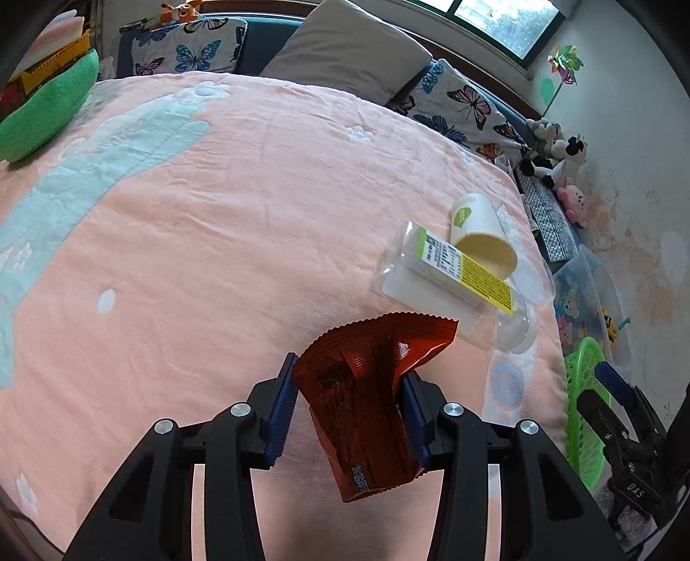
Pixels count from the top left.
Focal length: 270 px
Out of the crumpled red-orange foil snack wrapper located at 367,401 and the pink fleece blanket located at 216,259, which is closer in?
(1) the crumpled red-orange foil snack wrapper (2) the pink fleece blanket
1

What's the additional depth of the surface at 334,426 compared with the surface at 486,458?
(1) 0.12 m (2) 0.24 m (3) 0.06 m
3

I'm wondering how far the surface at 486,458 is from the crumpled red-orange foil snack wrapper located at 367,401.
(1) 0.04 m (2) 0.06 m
2

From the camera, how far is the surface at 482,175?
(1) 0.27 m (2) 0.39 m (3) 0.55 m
2

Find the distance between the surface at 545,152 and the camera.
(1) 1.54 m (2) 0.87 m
2

